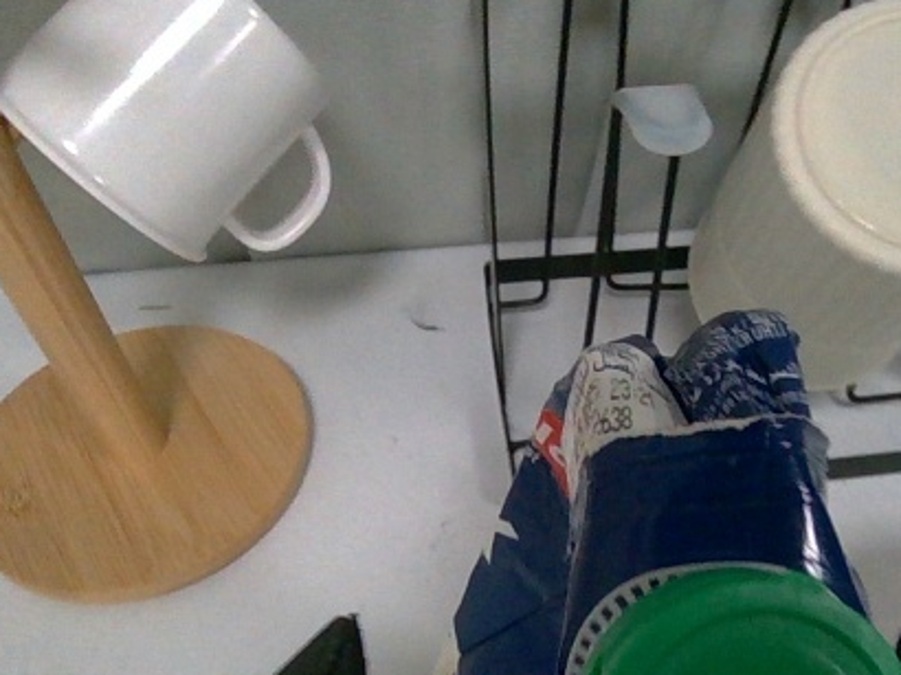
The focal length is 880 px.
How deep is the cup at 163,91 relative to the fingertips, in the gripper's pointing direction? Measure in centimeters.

Approximately 16.4 centimeters

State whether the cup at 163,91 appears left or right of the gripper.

Left

